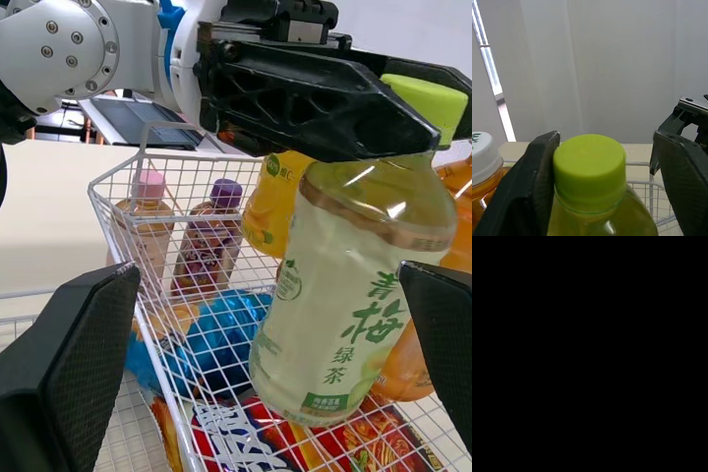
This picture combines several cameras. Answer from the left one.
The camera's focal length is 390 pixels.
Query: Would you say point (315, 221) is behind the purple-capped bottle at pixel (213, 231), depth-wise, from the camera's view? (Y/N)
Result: N
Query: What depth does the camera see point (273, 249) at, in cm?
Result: Looks like 28.0 cm.
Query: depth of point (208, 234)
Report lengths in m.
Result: Estimated at 0.383 m.
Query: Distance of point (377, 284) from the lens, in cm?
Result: The camera is 13.2 cm from point (377, 284).
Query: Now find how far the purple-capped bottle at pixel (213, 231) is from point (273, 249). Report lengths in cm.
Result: Roughly 11.5 cm in a straight line.
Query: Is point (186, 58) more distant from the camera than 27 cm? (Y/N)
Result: N
